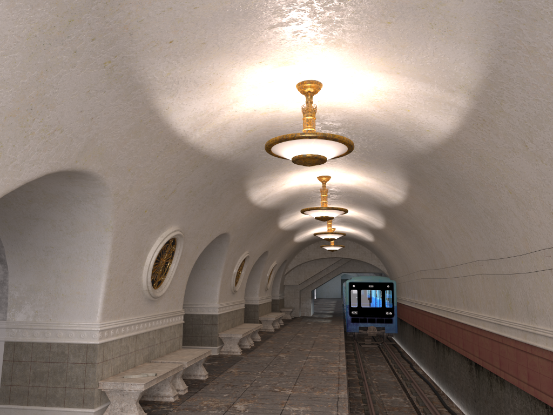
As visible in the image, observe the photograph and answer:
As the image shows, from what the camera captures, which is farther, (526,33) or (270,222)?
(270,222)

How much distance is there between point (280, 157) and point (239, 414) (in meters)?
3.51

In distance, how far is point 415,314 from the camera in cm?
1667

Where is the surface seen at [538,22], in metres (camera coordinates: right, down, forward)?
(1.76, -1.24, 3.23)

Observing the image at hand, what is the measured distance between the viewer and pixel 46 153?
13.7 ft

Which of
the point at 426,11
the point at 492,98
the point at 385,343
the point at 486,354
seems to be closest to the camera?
the point at 426,11

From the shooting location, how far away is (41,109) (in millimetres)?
3791

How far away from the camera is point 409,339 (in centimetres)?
1894

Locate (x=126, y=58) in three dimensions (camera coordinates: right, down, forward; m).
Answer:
(-1.25, -1.24, 3.99)

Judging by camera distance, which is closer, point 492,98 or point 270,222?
point 492,98

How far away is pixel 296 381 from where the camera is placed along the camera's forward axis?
28.5ft

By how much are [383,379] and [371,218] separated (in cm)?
501

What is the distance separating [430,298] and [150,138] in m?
10.6

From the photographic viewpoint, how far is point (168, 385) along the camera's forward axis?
721 cm

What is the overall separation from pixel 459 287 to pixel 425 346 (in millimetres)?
5801

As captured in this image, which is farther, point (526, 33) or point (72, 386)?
point (72, 386)

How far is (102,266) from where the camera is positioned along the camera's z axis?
6.12m

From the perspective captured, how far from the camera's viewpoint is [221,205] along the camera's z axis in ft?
29.8

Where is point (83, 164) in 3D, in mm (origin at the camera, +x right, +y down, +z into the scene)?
(-1904, -423, 4722)

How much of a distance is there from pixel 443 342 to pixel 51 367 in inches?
369

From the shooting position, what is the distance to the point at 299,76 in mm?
5280

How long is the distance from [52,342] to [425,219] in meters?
7.33

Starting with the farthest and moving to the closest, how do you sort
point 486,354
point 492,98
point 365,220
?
point 365,220 → point 486,354 → point 492,98
